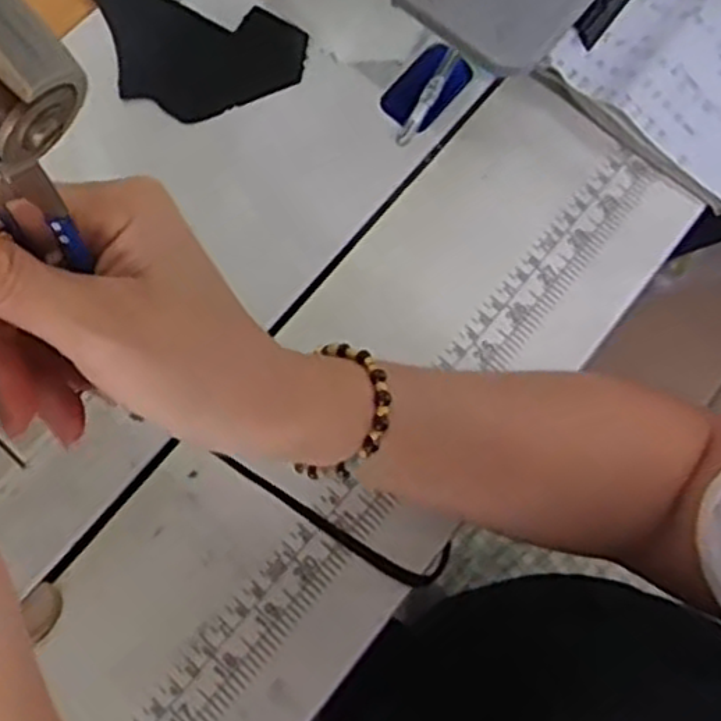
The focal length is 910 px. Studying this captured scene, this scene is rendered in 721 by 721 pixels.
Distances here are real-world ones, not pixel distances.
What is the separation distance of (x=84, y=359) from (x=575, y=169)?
32.7cm

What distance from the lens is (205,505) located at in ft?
1.332

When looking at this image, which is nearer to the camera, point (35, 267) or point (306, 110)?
point (35, 267)

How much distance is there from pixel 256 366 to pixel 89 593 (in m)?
0.185

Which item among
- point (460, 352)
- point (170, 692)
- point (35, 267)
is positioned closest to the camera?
point (35, 267)

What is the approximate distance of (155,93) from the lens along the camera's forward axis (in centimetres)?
44.4

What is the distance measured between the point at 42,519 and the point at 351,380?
0.181 m

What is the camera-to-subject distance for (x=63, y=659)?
0.386 meters

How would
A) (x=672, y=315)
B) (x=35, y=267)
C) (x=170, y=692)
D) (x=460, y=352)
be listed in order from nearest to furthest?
(x=35, y=267) < (x=170, y=692) < (x=460, y=352) < (x=672, y=315)

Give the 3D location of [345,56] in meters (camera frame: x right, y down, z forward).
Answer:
(-0.007, -0.163, 0.479)

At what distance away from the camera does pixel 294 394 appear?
0.890ft

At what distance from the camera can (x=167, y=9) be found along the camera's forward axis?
453 mm

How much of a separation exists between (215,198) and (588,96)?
0.202 meters

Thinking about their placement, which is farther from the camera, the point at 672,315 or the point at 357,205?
the point at 672,315

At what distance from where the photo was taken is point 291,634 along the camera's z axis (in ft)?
1.298

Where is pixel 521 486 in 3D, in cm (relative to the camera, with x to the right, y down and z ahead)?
(5.7, 4.5, 35.2)

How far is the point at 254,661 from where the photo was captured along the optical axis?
39.2cm

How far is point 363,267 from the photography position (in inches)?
17.53

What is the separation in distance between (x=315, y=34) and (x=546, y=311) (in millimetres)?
188

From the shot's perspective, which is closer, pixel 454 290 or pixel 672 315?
pixel 454 290

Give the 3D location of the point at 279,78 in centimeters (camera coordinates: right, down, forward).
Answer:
(-4.2, -14.7, 46.3)

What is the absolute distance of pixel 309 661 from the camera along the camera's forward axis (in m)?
0.391

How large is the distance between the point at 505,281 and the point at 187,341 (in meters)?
0.249
